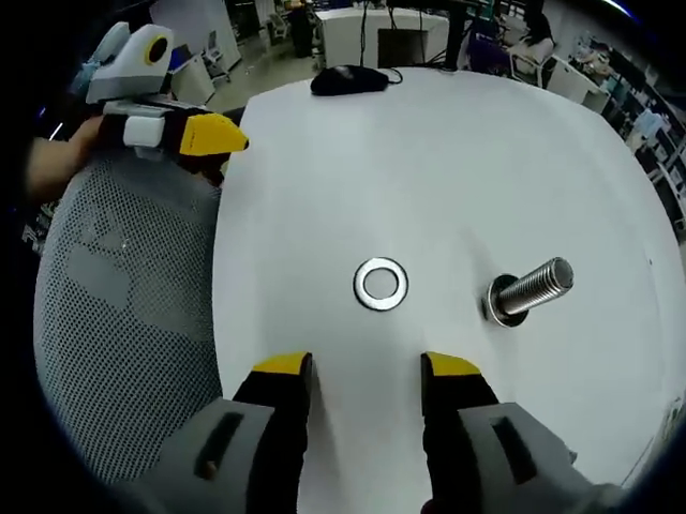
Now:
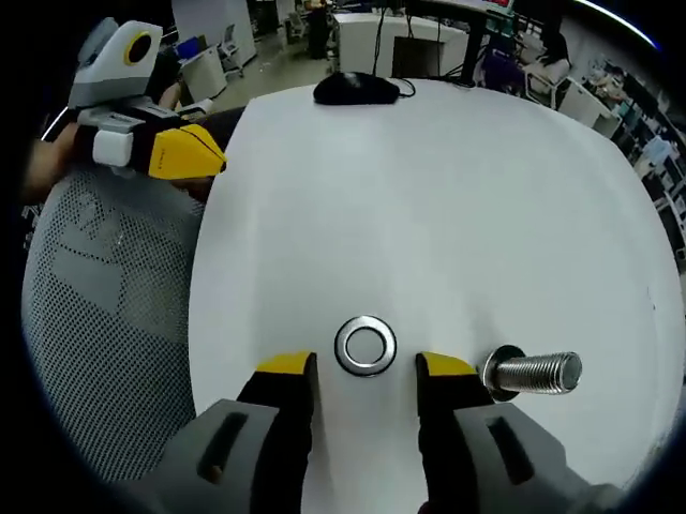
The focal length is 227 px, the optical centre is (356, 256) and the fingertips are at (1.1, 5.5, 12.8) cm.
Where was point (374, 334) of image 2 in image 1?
[388, 273]
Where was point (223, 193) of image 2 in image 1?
[238, 176]
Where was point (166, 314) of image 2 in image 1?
[177, 304]
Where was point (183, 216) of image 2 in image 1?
[202, 198]
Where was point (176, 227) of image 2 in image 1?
[195, 206]
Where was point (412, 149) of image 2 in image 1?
[404, 127]
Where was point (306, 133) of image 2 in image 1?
[306, 122]
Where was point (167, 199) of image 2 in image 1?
[186, 184]
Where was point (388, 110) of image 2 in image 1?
[380, 97]
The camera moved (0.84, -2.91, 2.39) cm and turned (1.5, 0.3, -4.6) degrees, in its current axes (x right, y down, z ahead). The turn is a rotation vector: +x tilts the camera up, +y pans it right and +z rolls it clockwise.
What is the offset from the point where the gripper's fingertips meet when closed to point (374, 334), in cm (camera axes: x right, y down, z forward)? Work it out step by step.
Same point in image 1: (388, 273)
Lens distortion: small
With the camera's turn undone = (388, 273) rotated by (-1.5, -0.3, 4.6) degrees = (385, 281)
Parallax in y = 281 - 334 = -53 px
Pixels from centre = 281 - 256 = 25 px
Depth = (focal length · move down - pixels from centre · move ahead) / parallax = (227 · (-2.91) - 25 · 2.39) / (-53) = (-660.57 - 59.75) / (-53) = -720.32 / (-53) = 13.6 cm
Right of the camera ≈ 1.1 cm
Down from the camera ≈ 4.9 cm
From the fingertips = (right, down, depth) - fingertips = (1.1, 4.9, 13.6) - (1.1, 5.5, 12.8) = (0.0, -0.6, 0.8) cm
Would closing now pinch that exact spot? maybe
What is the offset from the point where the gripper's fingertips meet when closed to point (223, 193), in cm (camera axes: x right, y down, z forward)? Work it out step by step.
Same point in image 1: (238, 176)
Lens distortion: too large to triangulate
Depth ≈ 18.7 cm
Right of the camera ≈ -13.0 cm
Down from the camera ≈ -6.1 cm
From the fingertips = (right, down, depth) - fingertips = (-13.0, -6.1, 18.7) - (1.1, 5.5, 12.8) = (-14.1, -11.6, 5.9) cm
Would closing now pinch that exact spot? no
